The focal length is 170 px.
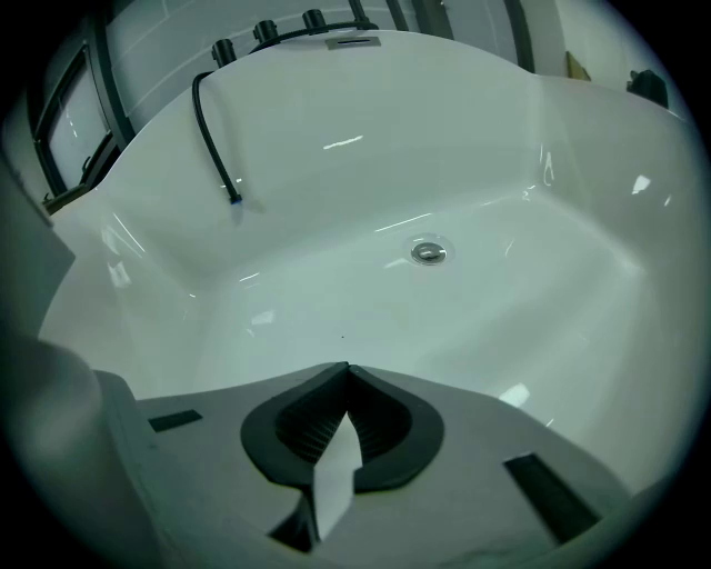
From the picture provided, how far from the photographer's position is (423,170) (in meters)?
0.306

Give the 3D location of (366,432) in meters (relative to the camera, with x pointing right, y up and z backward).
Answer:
(0.007, -0.087, -0.079)

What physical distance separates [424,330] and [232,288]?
14.83 inches

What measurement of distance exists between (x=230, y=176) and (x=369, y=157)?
0.264m

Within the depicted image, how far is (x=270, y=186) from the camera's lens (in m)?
0.268

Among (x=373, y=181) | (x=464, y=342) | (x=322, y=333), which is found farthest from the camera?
(x=373, y=181)

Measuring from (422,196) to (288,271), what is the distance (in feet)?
1.076

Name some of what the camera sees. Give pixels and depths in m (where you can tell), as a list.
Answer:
- black hose (208,140)
- chrome drain (428,252): 0.288 m

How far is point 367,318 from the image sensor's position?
9.42 inches

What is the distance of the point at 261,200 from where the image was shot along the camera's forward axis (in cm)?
27.5

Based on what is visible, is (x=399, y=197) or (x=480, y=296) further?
(x=399, y=197)

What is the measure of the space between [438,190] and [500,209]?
17.9 cm

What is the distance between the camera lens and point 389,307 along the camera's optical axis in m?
0.241

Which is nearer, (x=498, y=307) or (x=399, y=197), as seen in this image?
(x=498, y=307)

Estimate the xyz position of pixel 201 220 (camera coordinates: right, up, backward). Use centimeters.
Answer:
(-30.5, 12.6, -25.8)

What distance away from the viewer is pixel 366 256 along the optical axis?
1.009 feet

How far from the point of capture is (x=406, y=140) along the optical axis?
10.64 inches

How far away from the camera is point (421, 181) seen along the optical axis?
31.6 centimetres
